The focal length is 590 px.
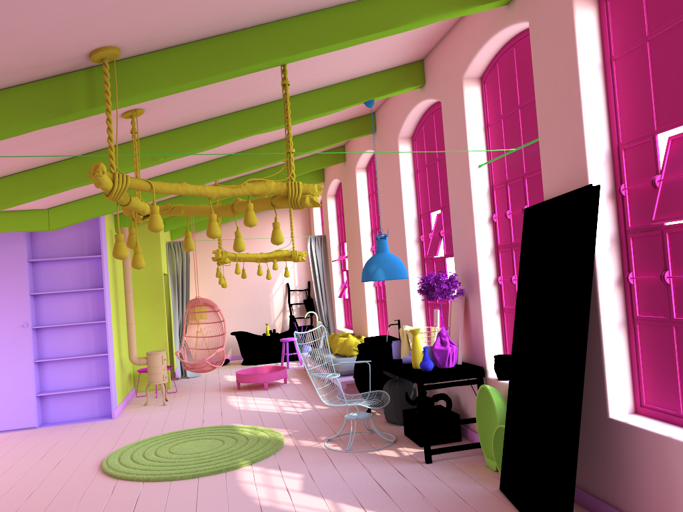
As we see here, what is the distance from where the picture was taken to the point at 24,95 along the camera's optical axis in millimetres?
3847

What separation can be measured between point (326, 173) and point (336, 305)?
2.77 meters

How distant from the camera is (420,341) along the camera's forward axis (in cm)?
625

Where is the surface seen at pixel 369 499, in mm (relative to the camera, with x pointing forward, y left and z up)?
(4660, -218, -1862)

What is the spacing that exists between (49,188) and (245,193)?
2658 millimetres

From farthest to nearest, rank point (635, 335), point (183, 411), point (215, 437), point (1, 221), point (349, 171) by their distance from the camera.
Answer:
1. point (349, 171)
2. point (183, 411)
3. point (1, 221)
4. point (215, 437)
5. point (635, 335)

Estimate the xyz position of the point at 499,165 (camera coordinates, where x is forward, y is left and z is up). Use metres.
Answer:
(5.54, -1.48, 0.92)

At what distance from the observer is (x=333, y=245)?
12477 millimetres

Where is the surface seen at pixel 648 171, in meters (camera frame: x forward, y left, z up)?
(3.68, -1.91, 0.57)

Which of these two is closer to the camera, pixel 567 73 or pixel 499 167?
pixel 567 73

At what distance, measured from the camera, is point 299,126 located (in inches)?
309

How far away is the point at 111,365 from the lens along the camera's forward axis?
333 inches

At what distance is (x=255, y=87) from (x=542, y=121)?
265 centimetres

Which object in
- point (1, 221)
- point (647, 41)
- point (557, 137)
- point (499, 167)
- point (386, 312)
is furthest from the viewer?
point (386, 312)

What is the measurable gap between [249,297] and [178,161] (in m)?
7.12

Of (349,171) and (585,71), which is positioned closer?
(585,71)

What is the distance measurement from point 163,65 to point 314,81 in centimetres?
227

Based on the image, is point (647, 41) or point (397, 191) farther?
point (397, 191)

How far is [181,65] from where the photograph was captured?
407 cm

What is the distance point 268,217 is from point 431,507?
35.3 ft

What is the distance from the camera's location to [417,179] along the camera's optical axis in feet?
25.1

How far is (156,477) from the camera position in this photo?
5498 mm

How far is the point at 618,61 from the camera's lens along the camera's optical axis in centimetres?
388
